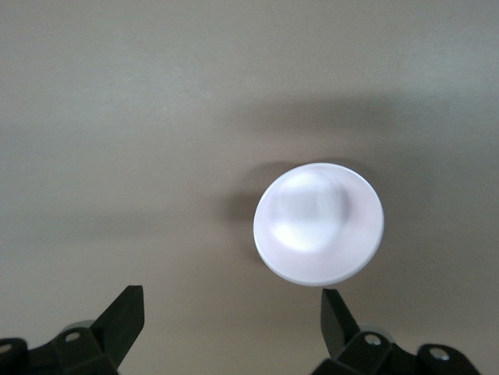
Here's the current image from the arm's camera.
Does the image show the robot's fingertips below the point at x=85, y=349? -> No.
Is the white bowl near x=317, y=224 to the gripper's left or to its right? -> Right.
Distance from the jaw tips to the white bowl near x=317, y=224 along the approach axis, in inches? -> 6.2 inches.
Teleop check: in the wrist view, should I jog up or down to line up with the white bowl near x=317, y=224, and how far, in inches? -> 0.5 inches up.
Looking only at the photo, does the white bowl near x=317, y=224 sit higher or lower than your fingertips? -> Higher.
